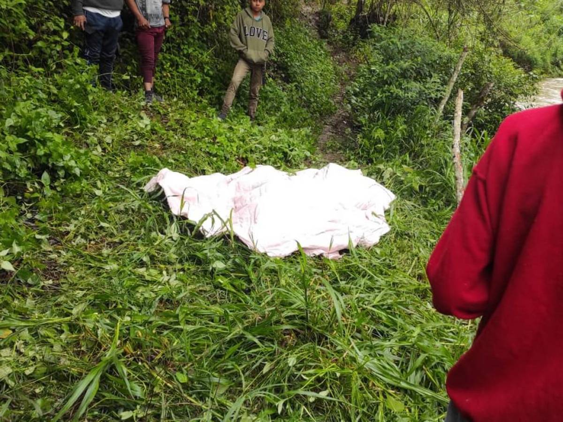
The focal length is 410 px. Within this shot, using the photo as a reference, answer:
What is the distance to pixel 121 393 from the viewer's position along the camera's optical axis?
1855mm

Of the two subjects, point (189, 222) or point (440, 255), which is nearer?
point (440, 255)

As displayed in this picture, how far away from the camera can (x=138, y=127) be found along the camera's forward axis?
4.11 metres

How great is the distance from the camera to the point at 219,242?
9.69 ft

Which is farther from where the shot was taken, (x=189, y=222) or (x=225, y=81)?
(x=225, y=81)

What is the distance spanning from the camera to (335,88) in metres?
7.72

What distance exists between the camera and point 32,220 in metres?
2.85

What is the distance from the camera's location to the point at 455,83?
218 inches

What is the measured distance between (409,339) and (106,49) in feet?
13.4

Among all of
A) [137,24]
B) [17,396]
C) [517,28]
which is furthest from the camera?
[517,28]

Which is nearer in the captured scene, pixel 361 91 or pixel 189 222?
pixel 189 222

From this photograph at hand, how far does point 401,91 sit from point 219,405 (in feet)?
14.1

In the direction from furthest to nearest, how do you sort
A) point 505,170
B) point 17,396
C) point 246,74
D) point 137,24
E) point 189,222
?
1. point 246,74
2. point 137,24
3. point 189,222
4. point 17,396
5. point 505,170

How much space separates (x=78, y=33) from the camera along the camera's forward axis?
442cm

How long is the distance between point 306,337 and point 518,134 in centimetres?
172

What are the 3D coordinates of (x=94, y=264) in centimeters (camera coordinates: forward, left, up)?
(260, 118, -34)

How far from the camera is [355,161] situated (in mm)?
5000

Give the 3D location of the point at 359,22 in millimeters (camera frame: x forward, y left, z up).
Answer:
(10367, -1943, 4726)

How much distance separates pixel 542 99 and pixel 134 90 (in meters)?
9.57

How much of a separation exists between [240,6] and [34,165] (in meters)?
4.33

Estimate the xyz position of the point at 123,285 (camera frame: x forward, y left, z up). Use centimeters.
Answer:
(243, 93, -44)

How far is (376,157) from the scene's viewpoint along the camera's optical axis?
489 centimetres

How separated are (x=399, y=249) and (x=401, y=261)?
0.56 ft
